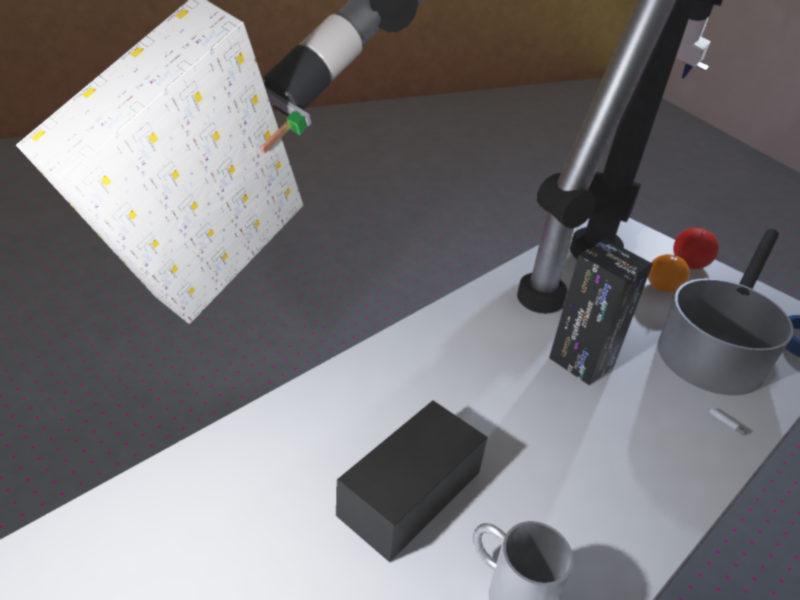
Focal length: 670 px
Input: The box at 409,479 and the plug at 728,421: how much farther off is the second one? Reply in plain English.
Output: 7.7 inches, approximately.
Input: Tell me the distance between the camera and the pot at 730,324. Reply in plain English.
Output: It's roughly 43.7 inches from the lens.
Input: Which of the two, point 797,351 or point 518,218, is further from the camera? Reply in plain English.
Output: Point 518,218 is further away.
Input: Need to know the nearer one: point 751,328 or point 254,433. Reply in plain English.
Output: The closer one is point 254,433.
